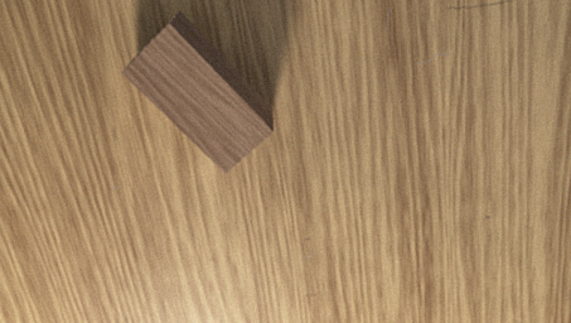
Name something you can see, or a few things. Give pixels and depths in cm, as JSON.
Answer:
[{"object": "block", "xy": [201, 93], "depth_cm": 29.5}]

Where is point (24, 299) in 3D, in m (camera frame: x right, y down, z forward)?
(-0.168, 0.088, 0.380)

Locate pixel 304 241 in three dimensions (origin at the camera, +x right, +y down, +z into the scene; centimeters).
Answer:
(1.1, 4.8, 37.1)

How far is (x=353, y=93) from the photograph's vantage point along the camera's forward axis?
1.108 ft

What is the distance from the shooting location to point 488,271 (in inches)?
15.05

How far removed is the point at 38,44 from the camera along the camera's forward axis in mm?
322

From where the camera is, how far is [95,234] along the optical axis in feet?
1.196

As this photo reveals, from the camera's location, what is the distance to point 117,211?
0.359m

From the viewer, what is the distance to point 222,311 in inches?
15.27

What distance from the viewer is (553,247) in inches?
14.85

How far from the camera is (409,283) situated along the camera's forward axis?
0.384 metres
